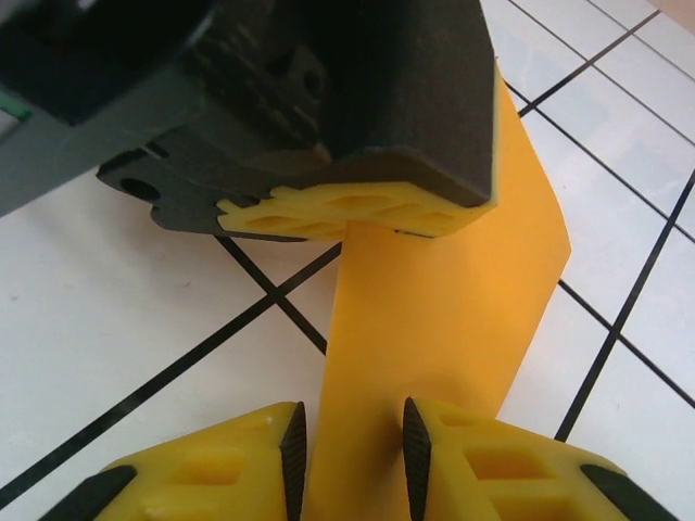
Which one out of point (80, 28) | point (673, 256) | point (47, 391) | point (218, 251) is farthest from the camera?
point (673, 256)

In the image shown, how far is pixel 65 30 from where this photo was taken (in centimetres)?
4.3

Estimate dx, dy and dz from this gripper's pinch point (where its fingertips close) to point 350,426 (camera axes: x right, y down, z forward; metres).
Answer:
(-0.001, 0.003, 0.006)

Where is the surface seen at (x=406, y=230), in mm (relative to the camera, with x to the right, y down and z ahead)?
(14, -8, 99)

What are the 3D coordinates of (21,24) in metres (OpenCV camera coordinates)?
(-0.032, -0.024, 0.042)

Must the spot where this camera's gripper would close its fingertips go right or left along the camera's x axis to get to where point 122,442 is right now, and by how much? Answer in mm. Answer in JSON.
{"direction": "left", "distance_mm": 58}

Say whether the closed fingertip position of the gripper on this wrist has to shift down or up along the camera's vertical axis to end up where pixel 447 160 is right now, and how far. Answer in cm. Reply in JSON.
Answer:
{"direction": "up", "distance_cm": 4.9}

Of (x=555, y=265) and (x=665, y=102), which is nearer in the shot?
(x=555, y=265)

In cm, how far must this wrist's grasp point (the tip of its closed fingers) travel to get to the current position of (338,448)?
1.1

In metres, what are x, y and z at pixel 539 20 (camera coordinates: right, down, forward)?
(0.143, -0.182, 0.315)

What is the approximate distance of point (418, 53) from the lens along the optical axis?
2.21 inches

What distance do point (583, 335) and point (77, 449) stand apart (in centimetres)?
17.5

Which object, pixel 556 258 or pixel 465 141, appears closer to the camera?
pixel 465 141

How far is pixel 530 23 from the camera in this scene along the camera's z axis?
0.307 meters

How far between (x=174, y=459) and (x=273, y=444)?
1.5cm

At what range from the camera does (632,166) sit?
0.250 metres

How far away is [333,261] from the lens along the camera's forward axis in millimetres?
153

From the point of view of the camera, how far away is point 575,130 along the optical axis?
251 millimetres

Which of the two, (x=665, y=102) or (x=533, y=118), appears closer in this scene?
(x=533, y=118)

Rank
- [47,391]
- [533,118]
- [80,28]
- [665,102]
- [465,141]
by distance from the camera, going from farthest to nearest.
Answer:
[665,102] > [533,118] > [47,391] > [465,141] > [80,28]

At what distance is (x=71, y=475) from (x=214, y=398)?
1.42 inches

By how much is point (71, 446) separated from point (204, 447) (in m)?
0.055

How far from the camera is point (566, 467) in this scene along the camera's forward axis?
62 mm

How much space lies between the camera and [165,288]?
5.10 inches

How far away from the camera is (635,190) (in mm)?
238
